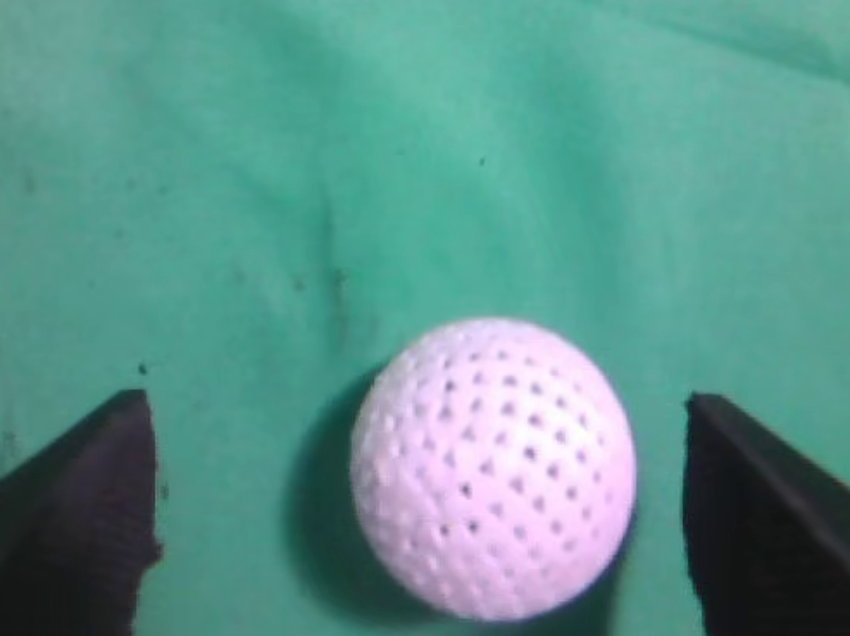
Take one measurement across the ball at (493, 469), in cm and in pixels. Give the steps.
Physical size ≈ 3.9 cm
Edge pixels: (350, 469), (635, 469)
Apparent size = 635 - 350 = 285 px
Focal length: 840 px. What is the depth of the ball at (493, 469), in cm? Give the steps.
Distance from the camera = focal length · physical size / apparent size = 840 · 3.9 / 285 = 11.5 cm
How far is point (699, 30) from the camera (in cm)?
14.6
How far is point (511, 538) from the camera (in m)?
0.107
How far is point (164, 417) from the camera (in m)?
0.103
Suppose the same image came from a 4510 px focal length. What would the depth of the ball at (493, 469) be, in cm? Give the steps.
Distance from the camera = focal length · physical size / apparent size = 4510 · 3.9 / 285 = 61.7 cm
